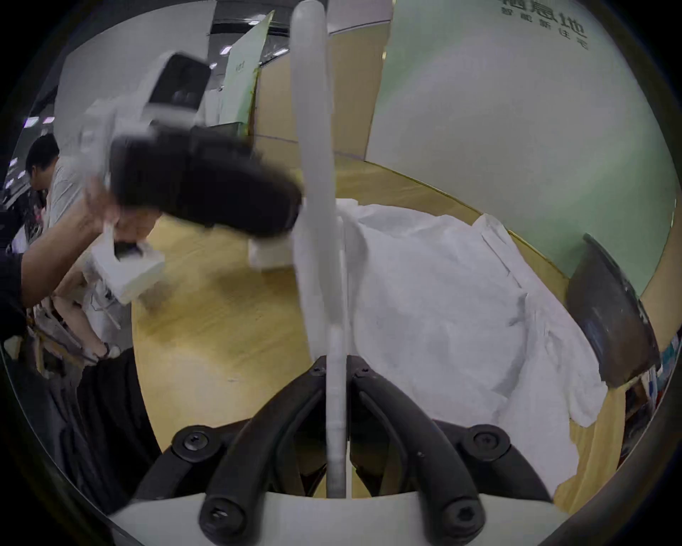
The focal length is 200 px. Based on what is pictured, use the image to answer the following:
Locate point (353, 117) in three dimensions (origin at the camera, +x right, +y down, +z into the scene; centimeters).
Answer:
(5.3, -65.5, 68.3)

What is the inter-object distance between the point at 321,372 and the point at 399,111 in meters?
0.790

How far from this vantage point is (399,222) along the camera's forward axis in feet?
1.036

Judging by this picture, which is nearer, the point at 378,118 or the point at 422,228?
the point at 422,228

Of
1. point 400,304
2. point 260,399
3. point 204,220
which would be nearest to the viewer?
point 204,220

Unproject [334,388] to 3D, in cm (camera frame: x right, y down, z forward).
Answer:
(-0.3, 4.8, 7.5)

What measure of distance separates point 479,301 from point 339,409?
0.725ft

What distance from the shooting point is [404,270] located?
233mm

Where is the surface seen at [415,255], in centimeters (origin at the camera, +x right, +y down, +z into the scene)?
(9.9, -2.4, 25.7)

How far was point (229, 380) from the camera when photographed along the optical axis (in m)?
0.133

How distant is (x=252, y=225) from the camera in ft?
0.286

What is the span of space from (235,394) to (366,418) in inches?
4.64

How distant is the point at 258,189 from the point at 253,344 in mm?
135

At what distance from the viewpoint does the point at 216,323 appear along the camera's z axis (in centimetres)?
16.9

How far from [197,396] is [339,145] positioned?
98.1 centimetres

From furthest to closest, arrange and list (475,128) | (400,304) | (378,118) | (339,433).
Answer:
(378,118)
(475,128)
(400,304)
(339,433)

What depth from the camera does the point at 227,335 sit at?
0.532 feet

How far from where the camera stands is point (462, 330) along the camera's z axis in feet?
0.583

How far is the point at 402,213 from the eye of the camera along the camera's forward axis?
32.1cm

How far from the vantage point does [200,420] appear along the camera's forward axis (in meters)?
0.102

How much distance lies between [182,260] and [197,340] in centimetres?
14.1

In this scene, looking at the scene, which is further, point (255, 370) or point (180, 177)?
point (255, 370)

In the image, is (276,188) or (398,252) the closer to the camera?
(276,188)
